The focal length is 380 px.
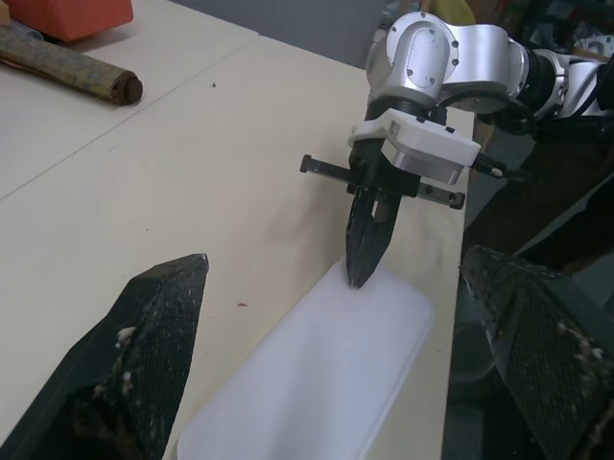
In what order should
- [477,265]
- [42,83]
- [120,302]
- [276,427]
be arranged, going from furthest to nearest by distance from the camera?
[42,83] > [276,427] > [477,265] > [120,302]

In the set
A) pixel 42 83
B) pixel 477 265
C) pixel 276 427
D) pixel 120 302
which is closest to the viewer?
pixel 120 302

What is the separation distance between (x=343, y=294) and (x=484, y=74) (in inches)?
8.03

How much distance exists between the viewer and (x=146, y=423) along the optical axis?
6.4 cm

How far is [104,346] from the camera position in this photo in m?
0.06

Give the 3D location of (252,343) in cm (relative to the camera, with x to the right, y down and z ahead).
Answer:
(-3.9, 7.8, 26.6)

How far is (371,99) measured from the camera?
28.9 cm

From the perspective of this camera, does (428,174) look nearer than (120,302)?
No

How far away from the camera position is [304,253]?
1.092 ft

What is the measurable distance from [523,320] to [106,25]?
611mm

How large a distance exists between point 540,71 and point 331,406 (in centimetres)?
32.6

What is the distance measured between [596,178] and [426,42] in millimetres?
781

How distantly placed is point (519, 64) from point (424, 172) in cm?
16.8

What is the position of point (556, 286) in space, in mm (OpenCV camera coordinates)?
(48, 10, 72)

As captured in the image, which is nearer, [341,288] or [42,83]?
[341,288]

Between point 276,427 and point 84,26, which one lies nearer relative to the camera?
point 276,427

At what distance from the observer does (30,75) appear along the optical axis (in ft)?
1.43

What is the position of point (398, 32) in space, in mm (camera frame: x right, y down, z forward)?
(66, -149, 276)

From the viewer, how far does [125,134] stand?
403 mm

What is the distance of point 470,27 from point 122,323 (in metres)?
0.33

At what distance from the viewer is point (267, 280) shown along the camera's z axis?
1.003 feet

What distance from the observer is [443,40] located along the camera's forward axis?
11.02 inches

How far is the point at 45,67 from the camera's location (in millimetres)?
411
